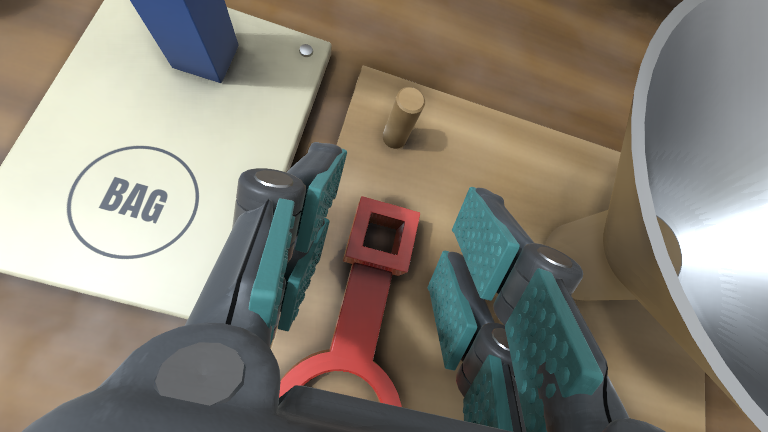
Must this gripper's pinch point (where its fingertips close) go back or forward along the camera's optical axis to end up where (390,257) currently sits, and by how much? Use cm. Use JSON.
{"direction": "forward", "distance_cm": 3.3}

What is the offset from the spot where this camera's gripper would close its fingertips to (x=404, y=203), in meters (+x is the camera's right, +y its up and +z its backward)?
(0.009, 0.017, -0.062)

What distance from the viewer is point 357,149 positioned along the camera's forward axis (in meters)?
0.19

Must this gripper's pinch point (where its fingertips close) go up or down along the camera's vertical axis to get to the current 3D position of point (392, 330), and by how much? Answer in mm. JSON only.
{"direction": "down", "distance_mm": 46}

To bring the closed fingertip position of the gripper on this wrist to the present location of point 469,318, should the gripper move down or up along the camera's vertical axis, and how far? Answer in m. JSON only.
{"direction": "down", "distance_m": 0.022}

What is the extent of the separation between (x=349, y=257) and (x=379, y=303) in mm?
27

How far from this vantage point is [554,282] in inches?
3.21

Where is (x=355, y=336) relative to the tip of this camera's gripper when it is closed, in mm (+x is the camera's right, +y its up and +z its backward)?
(-16, -45, -31)

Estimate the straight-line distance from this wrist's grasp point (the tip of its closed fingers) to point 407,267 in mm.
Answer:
37

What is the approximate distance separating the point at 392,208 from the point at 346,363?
0.07 m

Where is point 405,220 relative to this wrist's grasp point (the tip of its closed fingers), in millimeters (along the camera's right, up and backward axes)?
(8, 8, -39)

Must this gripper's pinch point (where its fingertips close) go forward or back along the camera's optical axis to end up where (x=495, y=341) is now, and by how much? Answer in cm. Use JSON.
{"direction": "back", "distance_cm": 2.6}

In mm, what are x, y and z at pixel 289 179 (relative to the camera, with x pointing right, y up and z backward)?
(-23, 9, -87)

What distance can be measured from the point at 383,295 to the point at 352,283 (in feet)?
0.05

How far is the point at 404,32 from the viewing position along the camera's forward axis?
22.6cm

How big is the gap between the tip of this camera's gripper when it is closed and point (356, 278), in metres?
0.04

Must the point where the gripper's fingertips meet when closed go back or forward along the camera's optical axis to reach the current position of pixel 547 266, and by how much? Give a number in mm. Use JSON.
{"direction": "back", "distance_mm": 42}

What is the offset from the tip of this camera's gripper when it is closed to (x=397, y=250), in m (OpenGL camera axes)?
(0.004, -0.006, -0.037)

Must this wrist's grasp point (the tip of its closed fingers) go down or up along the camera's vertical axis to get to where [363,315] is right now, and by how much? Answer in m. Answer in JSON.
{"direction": "down", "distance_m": 0.036}

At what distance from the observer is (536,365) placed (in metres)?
0.07
